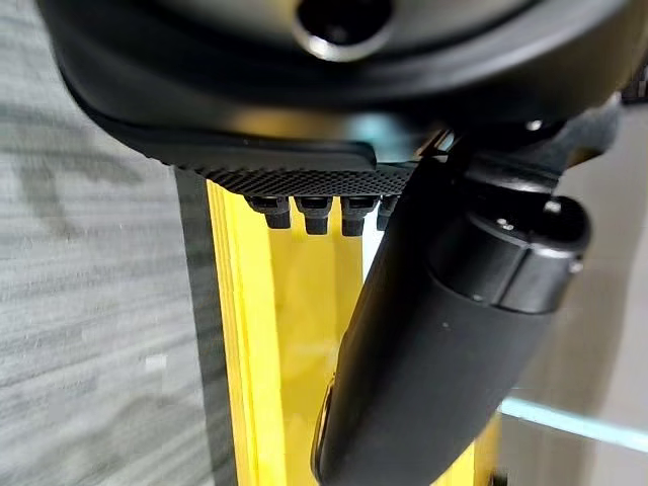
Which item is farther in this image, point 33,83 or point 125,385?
point 125,385

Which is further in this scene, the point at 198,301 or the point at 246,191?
the point at 198,301

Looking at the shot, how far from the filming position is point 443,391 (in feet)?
0.20

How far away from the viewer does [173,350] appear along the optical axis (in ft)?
2.30

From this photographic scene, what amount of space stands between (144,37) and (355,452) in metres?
0.09

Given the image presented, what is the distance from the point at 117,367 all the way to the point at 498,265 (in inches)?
30.16

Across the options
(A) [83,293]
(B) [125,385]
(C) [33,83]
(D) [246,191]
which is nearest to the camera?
(D) [246,191]

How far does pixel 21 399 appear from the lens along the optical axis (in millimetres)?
493

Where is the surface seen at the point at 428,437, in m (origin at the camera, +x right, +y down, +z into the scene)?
(0.019, 0.040, 0.067)

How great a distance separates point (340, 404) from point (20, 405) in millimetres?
709

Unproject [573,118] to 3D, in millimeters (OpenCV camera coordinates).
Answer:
(39, -23, 51)

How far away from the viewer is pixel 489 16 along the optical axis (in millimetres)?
40

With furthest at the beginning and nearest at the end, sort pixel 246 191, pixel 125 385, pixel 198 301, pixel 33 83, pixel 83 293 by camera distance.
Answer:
pixel 198 301 > pixel 125 385 > pixel 83 293 > pixel 33 83 > pixel 246 191

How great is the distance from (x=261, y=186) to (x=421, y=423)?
3.04 inches

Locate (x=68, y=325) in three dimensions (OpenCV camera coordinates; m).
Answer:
(-0.485, 0.124, 0.539)

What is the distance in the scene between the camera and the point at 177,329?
0.70 m

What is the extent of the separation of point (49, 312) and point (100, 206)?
202mm

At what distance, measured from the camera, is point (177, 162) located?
70 millimetres

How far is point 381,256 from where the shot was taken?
0.07 metres

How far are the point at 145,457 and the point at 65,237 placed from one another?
1.640 ft

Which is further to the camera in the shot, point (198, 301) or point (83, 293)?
point (198, 301)

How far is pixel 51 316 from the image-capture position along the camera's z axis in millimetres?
518

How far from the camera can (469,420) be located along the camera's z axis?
0.208 ft
